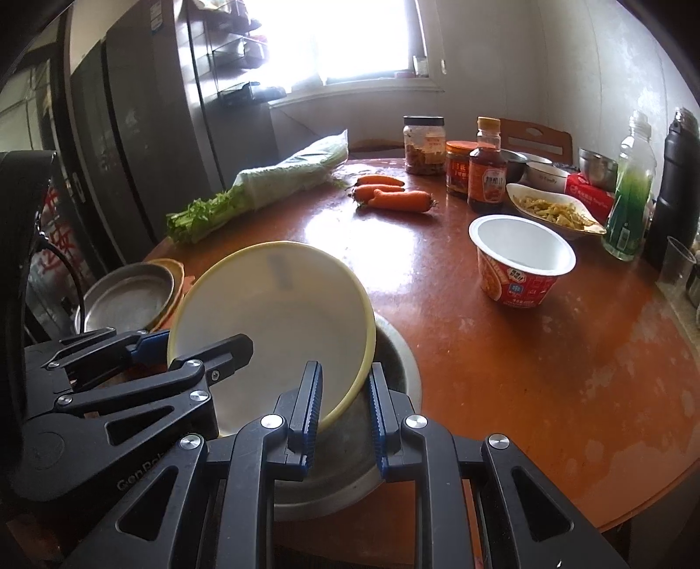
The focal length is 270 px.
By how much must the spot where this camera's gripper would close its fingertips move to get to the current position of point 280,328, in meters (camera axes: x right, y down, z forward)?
(-0.043, -0.018, 0.040)

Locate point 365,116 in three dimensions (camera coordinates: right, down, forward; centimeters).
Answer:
(10.3, -94.8, 116.9)

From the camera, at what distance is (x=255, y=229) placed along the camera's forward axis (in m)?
0.42

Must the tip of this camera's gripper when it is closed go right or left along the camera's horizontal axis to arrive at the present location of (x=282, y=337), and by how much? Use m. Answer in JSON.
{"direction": "left", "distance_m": 0.041}

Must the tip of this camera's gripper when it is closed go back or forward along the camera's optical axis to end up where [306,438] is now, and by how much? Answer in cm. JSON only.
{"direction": "back", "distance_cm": 5.4}

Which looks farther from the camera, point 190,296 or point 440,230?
point 440,230

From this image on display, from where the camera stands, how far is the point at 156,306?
0.25 meters

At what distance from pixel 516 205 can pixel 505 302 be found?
196 mm

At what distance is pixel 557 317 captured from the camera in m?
0.20

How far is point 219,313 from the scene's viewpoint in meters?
0.16

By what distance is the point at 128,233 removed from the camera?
42.87 inches

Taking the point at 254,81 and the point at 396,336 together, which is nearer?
the point at 396,336

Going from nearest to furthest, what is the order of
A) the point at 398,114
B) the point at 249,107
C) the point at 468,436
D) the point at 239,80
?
the point at 468,436
the point at 239,80
the point at 249,107
the point at 398,114

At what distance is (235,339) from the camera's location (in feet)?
0.45

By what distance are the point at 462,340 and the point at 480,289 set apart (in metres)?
0.07

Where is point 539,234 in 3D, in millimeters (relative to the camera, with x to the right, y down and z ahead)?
(203, -68, 223)

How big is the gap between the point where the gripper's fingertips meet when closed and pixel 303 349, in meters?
0.04

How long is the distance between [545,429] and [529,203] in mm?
374

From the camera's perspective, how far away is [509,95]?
0.90m

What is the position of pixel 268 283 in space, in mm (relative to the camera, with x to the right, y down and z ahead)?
(-50, -10, 170)

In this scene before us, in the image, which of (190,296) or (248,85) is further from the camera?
(248,85)

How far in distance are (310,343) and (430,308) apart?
122 mm

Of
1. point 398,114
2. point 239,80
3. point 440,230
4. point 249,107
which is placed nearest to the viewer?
point 440,230

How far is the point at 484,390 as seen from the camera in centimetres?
16.5

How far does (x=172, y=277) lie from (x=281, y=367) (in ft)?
0.64

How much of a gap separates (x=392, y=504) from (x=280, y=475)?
9.5cm

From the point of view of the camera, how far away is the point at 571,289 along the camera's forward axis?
223 millimetres
